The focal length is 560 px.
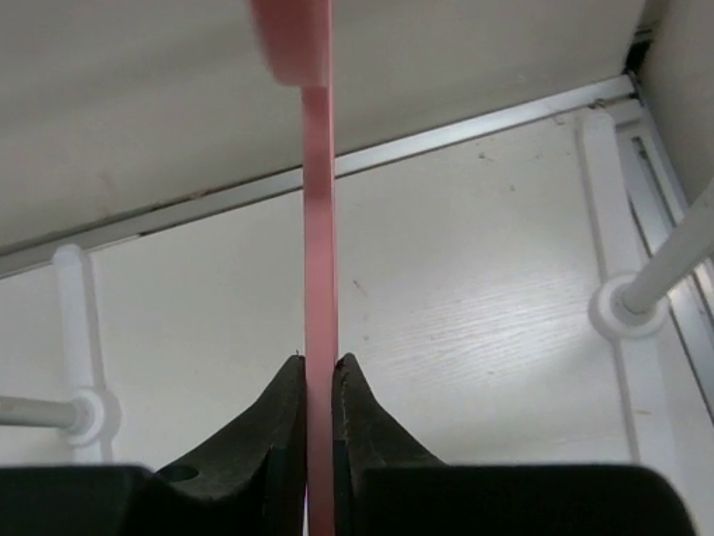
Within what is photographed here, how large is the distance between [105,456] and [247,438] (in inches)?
20.46

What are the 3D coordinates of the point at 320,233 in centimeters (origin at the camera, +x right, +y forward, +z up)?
(-0.9, 13.2, 0.8)

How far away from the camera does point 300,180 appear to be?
1.947 ft

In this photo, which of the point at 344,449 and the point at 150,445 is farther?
the point at 150,445

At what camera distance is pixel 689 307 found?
490mm

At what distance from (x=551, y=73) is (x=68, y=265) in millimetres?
541

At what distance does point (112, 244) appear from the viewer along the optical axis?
0.612 metres

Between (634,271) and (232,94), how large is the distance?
0.379m

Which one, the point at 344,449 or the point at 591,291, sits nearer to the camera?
the point at 344,449

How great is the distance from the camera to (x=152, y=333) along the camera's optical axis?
57.0cm

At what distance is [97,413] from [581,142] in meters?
0.535

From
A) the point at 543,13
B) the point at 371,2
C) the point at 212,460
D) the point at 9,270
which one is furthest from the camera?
the point at 9,270

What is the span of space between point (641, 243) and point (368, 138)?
280 mm

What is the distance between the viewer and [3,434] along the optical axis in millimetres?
568

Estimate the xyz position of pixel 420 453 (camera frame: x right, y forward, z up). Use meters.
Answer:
(0.010, 0.084, -0.028)

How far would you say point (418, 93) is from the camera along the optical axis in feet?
1.750

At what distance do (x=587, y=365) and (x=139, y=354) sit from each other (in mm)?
434

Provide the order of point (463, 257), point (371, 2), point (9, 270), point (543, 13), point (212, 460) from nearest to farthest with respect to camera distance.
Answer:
point (212, 460) → point (371, 2) → point (543, 13) → point (463, 257) → point (9, 270)

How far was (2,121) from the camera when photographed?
45.2 centimetres

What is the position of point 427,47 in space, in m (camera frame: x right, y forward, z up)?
(0.060, 0.481, 0.188)

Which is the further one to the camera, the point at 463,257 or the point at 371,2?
the point at 463,257

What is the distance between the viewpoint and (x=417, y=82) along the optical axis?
20.40 inches

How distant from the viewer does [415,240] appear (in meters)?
0.547
